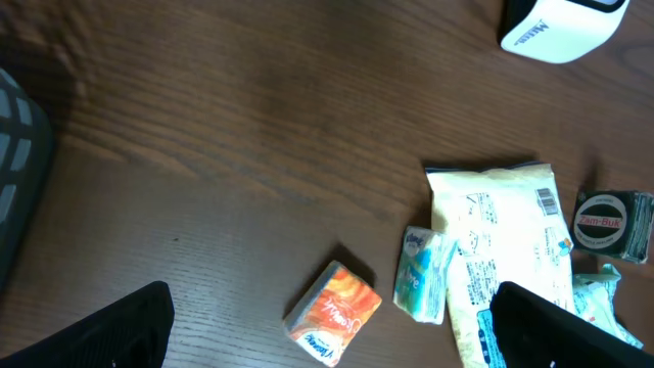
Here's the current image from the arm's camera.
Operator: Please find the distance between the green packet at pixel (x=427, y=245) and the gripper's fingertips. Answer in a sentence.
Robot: Measured at the fingertips, my distance to the green packet is 19.5 cm.
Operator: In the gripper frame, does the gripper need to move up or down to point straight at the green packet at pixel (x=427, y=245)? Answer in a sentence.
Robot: In the gripper frame, the vertical direction toward the green packet at pixel (x=427, y=245) is down.
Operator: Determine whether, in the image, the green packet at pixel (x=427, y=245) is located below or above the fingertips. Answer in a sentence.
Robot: In the image, the green packet at pixel (x=427, y=245) is above the fingertips.
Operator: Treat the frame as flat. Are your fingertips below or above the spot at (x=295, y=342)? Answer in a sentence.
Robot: In the frame, the fingertips are above the spot at (x=295, y=342).
